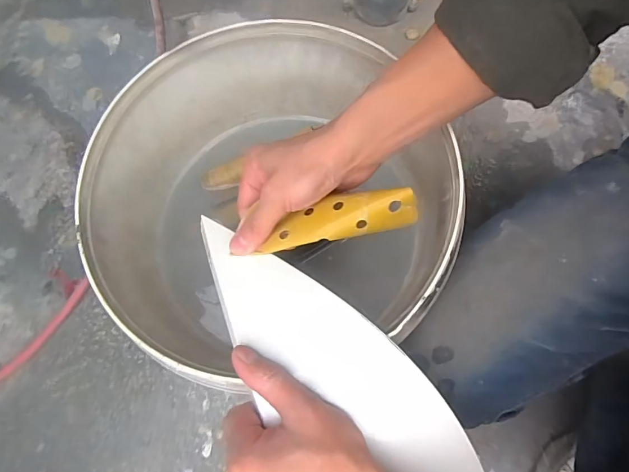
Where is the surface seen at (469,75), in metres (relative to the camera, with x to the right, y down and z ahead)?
(0.104, -0.108, 0.275)

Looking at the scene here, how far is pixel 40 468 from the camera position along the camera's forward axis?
0.608 m

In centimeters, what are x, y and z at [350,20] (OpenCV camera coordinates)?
(7.0, -42.0, 80.2)

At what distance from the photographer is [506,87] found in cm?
27.8

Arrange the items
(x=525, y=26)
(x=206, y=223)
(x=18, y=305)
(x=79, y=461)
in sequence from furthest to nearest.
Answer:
1. (x=18, y=305)
2. (x=79, y=461)
3. (x=206, y=223)
4. (x=525, y=26)

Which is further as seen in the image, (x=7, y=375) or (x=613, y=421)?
(x=7, y=375)

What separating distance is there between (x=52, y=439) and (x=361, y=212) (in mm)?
618

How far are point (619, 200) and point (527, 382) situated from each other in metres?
0.165

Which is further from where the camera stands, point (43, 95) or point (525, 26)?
point (43, 95)

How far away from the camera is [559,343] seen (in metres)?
0.328

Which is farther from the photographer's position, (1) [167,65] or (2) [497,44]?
(1) [167,65]

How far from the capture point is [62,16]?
84.1 cm

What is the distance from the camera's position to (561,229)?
0.335 meters

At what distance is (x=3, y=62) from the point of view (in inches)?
32.51

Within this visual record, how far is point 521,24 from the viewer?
24.8 cm

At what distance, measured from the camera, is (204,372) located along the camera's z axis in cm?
28.5

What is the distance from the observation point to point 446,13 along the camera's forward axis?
0.274 metres

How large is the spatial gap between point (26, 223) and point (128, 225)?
0.446 meters

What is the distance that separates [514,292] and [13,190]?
2.632ft

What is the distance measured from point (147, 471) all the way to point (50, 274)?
34.3 centimetres

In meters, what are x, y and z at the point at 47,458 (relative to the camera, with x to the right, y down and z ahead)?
(-0.386, 0.322, 0.614)

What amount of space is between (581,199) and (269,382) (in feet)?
0.970

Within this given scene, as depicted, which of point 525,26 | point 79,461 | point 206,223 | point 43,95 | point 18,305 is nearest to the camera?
point 525,26
